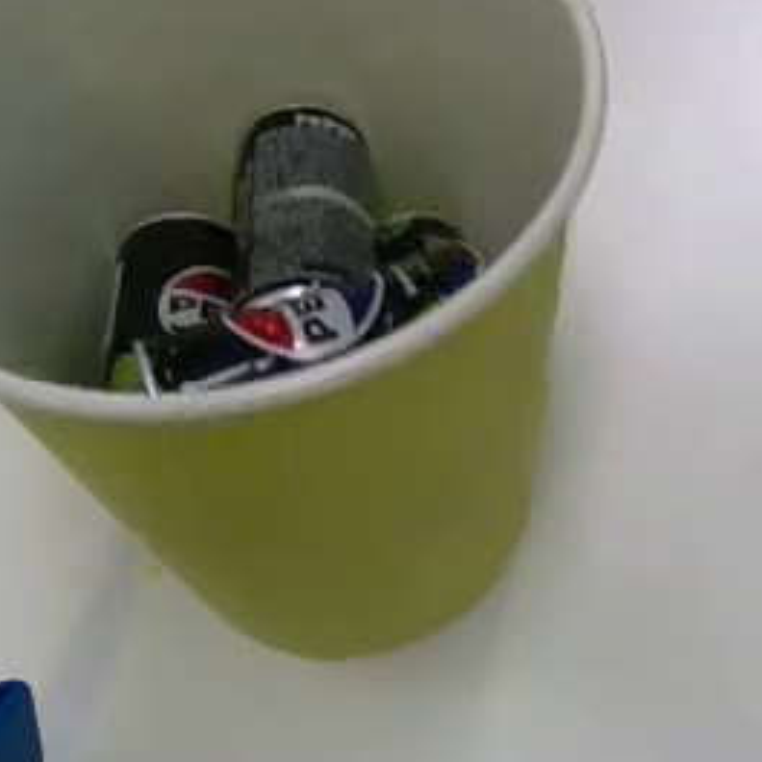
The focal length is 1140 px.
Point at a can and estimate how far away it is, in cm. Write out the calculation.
Location: (298, 191)
Edge pixels: (235, 200), (373, 200)
Span in the image = 373 - 235 = 138 px
Physical span ~ 4.7 cm
Depth = focal length * physical span / span in the image = 1140 * 4.7 / 138 = 38.8 cm
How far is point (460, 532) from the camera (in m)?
0.378
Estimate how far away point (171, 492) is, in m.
0.287
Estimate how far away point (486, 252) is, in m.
0.407
